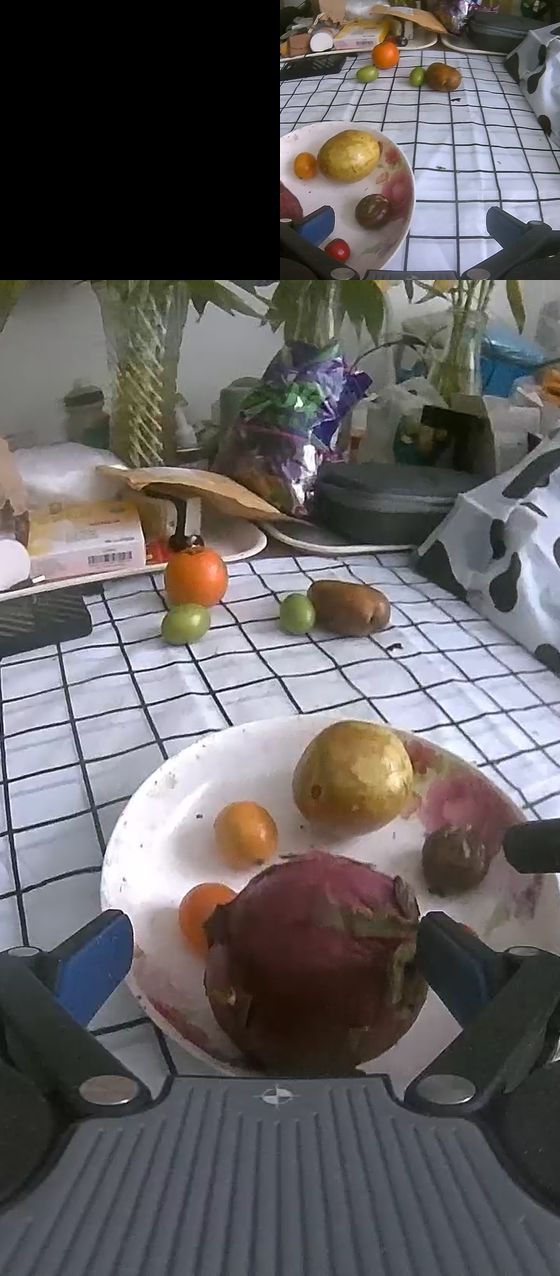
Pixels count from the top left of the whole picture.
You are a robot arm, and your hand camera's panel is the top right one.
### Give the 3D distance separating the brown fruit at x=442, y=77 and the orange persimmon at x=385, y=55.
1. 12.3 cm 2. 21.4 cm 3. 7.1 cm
1.

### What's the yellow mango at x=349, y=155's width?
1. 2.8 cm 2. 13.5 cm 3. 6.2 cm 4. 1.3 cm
3.

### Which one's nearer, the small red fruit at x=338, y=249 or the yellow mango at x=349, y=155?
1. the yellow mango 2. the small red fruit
2.

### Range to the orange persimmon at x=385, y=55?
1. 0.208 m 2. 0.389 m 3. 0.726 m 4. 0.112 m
2.

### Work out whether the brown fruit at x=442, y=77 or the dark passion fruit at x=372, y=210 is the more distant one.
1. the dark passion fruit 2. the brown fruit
2.

